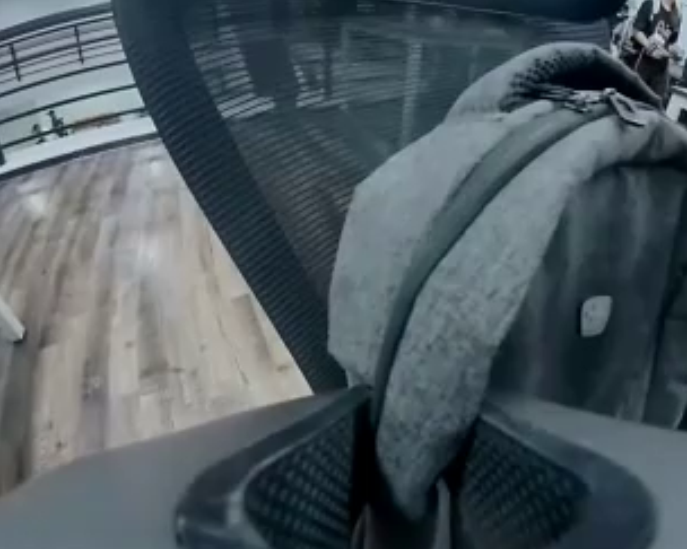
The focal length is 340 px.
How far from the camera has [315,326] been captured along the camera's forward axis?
9.26 inches

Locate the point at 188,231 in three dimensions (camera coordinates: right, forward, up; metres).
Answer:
(-0.720, 1.551, 0.182)

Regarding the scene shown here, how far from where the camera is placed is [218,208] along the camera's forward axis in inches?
7.55

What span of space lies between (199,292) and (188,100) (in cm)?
120.7

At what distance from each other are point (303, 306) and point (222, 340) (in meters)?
0.990

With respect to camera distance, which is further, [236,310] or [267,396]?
[236,310]

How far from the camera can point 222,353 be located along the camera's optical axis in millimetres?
1085

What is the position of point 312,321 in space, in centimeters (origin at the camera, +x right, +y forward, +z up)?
(-2.1, 23.3, -3.2)

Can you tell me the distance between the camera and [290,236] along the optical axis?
210mm

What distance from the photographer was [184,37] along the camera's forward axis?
158 mm

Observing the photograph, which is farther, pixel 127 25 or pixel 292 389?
pixel 292 389

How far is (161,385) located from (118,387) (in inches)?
5.71

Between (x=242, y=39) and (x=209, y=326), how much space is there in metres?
1.118

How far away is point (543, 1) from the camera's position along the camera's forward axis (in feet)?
0.689

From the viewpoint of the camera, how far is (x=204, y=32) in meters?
0.160

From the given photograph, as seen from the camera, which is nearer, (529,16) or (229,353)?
(529,16)

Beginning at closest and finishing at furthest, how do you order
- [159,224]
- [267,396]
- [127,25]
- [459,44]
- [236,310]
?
[127,25]
[459,44]
[267,396]
[236,310]
[159,224]

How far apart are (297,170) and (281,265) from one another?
0.193 ft

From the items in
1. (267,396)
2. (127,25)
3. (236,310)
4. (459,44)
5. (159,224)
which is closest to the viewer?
(127,25)

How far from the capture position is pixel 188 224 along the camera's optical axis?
159.6 cm

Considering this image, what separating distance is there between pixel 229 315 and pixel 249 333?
0.116m

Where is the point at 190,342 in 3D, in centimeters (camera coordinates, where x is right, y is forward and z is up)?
(-50.1, 112.0, -22.9)

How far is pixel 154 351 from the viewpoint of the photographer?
1092 millimetres
